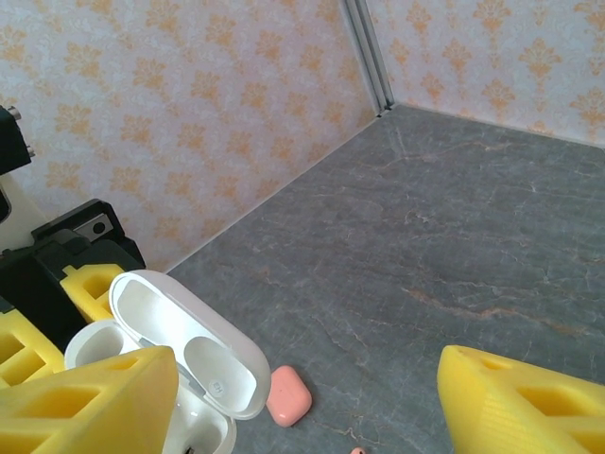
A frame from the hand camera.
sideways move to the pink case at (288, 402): Left by 18 millimeters.
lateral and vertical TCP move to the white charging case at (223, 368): Left by 25 millimeters and down by 15 millimeters.
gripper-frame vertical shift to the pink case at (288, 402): Down by 257 millimeters.
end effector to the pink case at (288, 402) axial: 190 millimeters.
